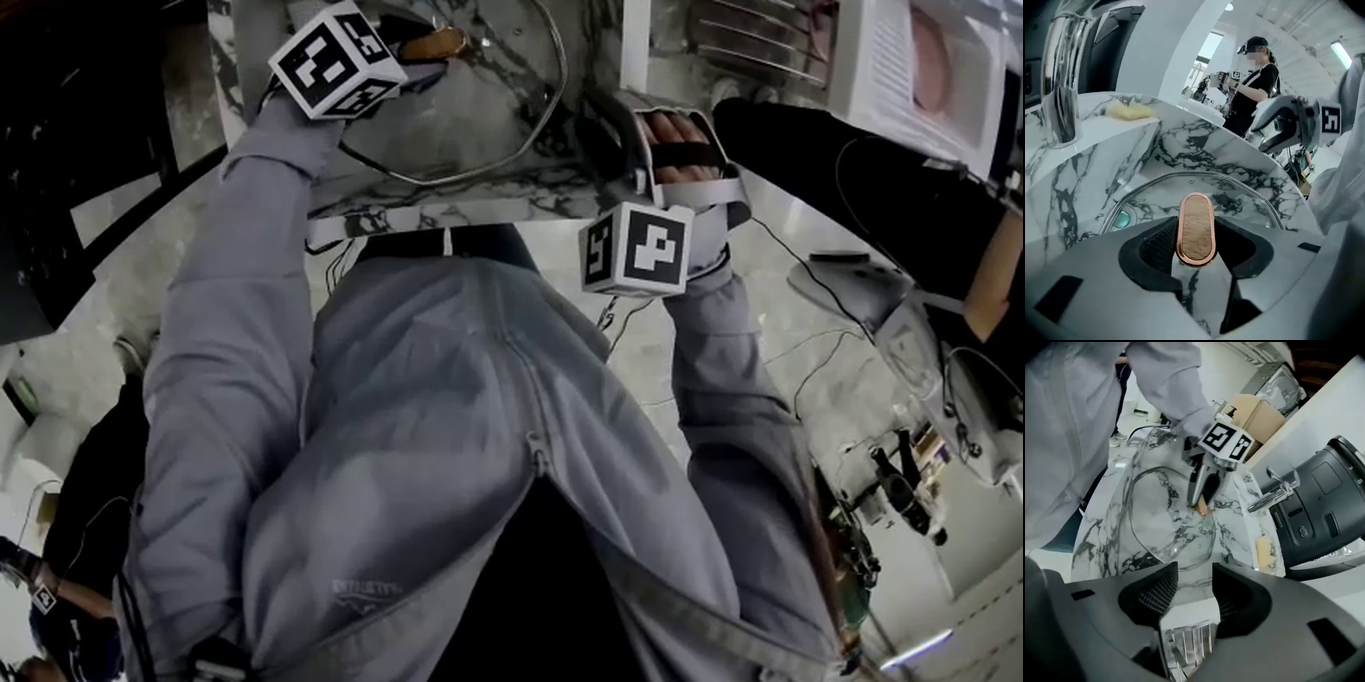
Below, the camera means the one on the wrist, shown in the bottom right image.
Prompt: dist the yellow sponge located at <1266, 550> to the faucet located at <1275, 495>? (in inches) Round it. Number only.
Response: 7

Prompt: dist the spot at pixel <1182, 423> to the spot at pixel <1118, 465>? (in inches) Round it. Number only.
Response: 6

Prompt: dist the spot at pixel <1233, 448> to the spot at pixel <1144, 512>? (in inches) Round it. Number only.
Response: 11

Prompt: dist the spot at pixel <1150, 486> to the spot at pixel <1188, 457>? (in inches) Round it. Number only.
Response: 7

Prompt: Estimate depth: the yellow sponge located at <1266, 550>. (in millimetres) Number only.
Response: 262

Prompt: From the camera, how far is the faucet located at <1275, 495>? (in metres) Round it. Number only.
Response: 0.23

